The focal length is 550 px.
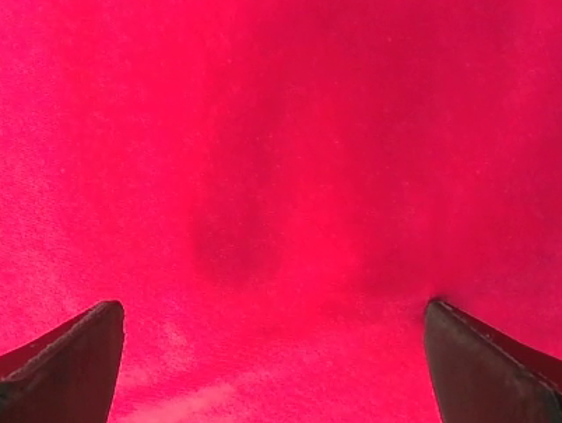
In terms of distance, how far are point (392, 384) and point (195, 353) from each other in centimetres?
6.0

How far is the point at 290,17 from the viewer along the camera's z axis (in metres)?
0.131

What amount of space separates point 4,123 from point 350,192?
0.318ft

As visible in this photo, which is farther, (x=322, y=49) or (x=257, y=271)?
(x=257, y=271)

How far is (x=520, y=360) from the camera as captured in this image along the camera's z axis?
3.87 inches

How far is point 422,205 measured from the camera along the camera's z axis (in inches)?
5.51

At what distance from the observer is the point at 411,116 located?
0.438ft

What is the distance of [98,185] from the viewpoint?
6.05 inches

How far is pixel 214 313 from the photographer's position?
6.31 inches

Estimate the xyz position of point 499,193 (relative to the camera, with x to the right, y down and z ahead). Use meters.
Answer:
(0.054, -0.004, 0.136)

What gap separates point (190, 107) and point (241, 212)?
0.030 m

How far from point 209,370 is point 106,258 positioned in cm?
4.6

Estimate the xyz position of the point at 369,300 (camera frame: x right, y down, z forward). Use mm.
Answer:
(25, 25, 151)

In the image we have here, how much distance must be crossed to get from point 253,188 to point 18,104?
0.224 feet

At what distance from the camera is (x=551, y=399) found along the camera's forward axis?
0.081m

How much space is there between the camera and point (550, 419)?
0.262ft

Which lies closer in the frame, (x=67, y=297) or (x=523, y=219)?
(x=523, y=219)

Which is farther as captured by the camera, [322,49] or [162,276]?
[162,276]

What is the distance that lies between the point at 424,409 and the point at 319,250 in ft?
0.193

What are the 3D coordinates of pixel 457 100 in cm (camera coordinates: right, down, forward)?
(4.2, -2.6, 13.0)

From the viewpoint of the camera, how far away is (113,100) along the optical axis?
5.70 inches
